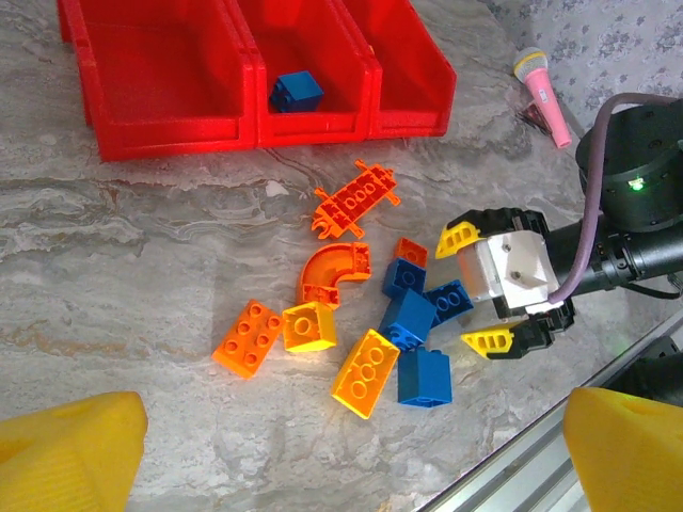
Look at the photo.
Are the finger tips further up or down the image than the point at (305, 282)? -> down
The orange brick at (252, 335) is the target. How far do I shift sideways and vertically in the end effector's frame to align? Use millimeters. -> 71 millimeters to the left and 108 millimeters down
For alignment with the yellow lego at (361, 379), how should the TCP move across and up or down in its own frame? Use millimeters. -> 8 millimeters to the right and 151 millimeters down
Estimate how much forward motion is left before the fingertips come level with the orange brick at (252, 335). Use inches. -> 7.0 inches
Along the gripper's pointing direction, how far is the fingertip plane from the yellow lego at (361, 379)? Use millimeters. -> 180 millimeters
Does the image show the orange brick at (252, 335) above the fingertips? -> yes
